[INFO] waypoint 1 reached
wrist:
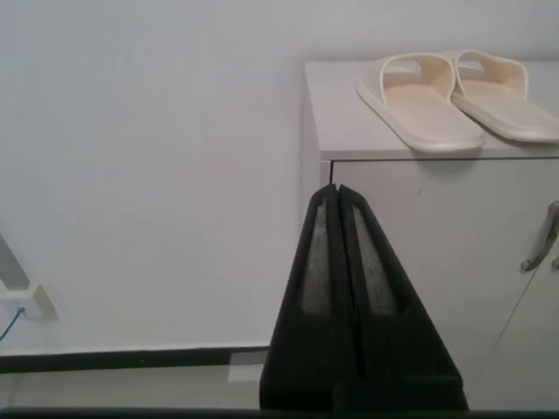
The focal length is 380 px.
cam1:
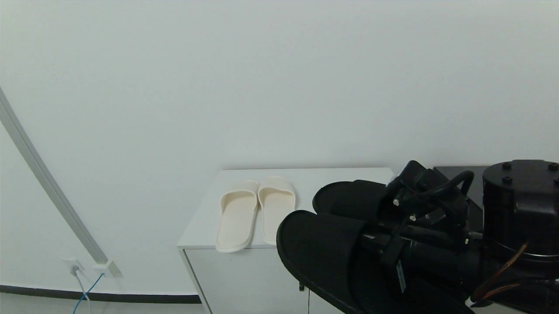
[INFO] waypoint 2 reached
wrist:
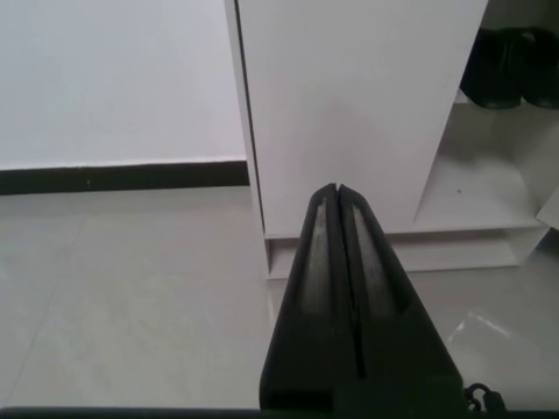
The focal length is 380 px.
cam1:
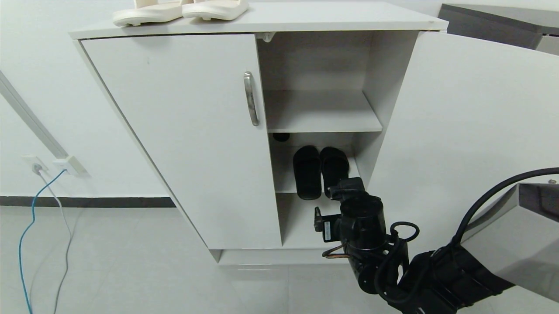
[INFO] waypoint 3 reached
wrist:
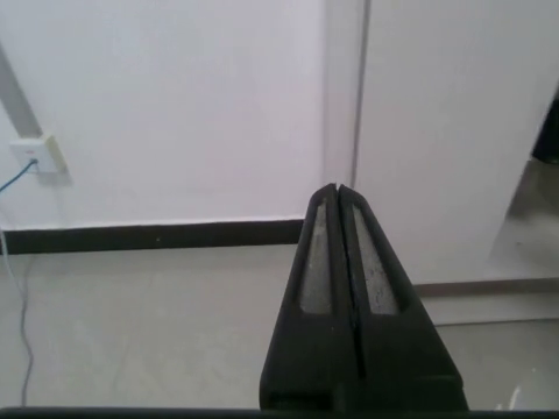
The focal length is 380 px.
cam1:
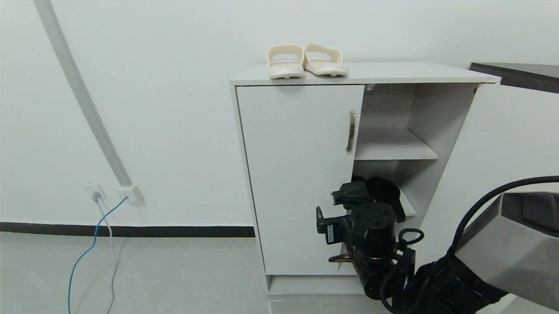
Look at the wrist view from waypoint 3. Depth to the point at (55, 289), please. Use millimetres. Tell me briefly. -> 793 mm from the camera.
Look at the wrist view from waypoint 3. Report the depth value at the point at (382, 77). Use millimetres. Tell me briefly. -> That's 407 mm.
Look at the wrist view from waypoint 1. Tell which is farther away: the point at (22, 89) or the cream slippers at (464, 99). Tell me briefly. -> The point at (22, 89) is deeper.
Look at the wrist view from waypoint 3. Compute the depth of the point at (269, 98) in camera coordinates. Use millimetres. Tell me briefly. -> That's 680 mm.
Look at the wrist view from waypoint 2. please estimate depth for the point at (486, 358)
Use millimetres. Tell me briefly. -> 584 mm from the camera.
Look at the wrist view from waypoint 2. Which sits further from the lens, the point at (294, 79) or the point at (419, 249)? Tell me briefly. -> The point at (419, 249) is deeper.
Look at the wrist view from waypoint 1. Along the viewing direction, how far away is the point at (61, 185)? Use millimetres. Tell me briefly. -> I'd say 625 mm.
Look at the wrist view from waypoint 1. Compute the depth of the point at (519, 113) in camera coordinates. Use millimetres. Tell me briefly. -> Roughly 320 mm from the viewpoint.
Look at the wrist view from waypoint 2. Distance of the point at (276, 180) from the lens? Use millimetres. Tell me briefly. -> Looks like 495 mm.
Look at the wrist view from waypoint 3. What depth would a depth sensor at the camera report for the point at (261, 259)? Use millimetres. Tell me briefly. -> About 827 mm.
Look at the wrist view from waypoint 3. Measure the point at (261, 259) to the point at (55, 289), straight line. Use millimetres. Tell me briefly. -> 417 mm
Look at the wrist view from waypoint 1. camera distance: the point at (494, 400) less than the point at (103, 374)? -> yes
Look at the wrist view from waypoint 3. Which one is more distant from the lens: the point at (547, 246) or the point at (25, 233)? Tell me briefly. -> Farther: the point at (25, 233)
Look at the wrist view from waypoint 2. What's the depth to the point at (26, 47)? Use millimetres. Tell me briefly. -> 617 mm, roughly.
